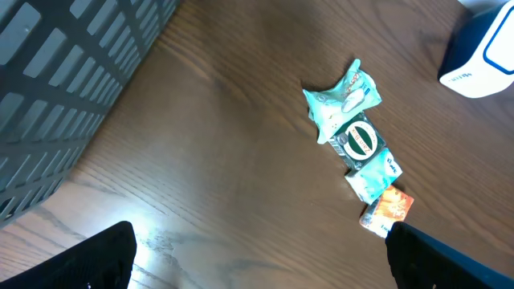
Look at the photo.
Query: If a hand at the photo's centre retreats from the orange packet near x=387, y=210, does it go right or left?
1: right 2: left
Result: 2
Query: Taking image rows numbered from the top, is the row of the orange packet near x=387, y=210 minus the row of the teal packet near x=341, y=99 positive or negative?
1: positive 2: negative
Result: 1
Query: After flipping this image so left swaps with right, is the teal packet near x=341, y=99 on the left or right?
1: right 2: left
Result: 2
